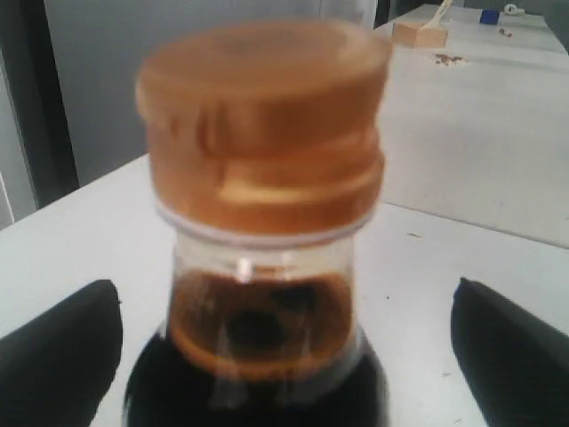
Measured from the camera, is the tan block at (418,33) farther than point (444,204)? Yes or no?
=> Yes.
What's the as-the-crow-flies distance from point (111,135) to the tan block at (418,33)? In mm, please.
=> Approximately 905 mm.
Please tell me the depth of point (424,388) as seen from the camera. In mm, please.
=> Approximately 292 mm.
